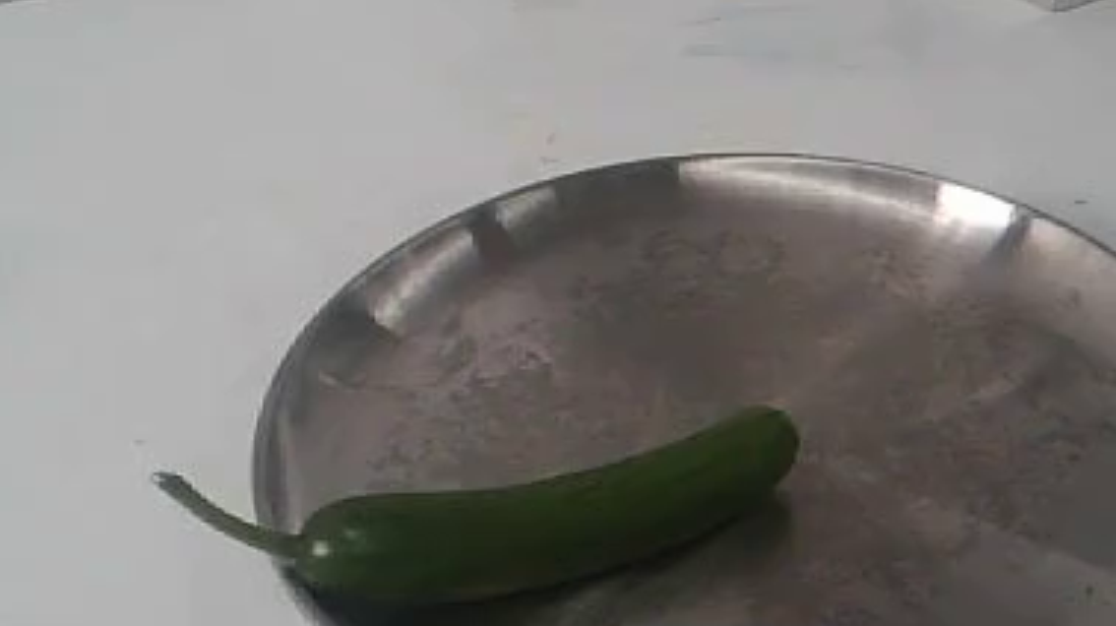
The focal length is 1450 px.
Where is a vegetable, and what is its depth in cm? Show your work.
Location: (553, 527)
Opposite edges: (251, 546), (776, 486)
Apparent size = sqrt((776 - 251)^2 + (546 - 486)^2) = 528 px
Actual size: about 12.6 cm
Distance from the camera = focal length * actual size / apparent size = 1450 * 12.6 / 528 = 34.6 cm
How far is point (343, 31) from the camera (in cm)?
64.0
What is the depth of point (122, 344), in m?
0.438
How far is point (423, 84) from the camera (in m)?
0.590
